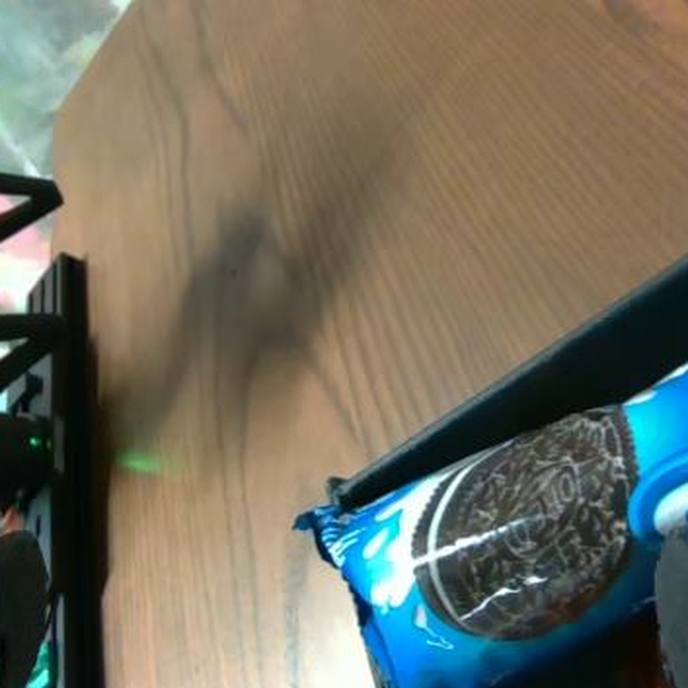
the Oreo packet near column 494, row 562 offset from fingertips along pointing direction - 16 mm
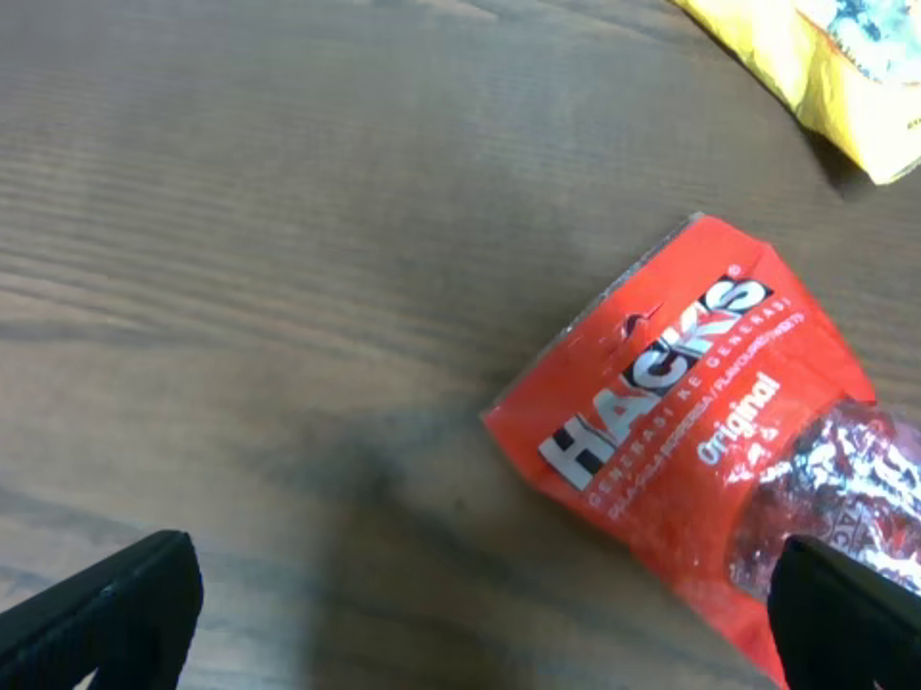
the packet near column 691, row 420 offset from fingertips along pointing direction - 79 mm
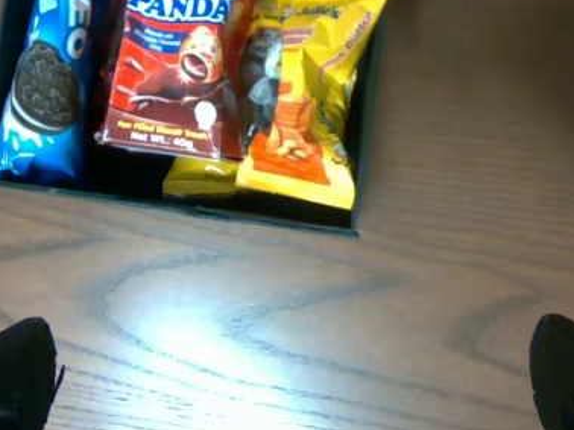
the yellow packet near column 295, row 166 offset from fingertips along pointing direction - 148 mm
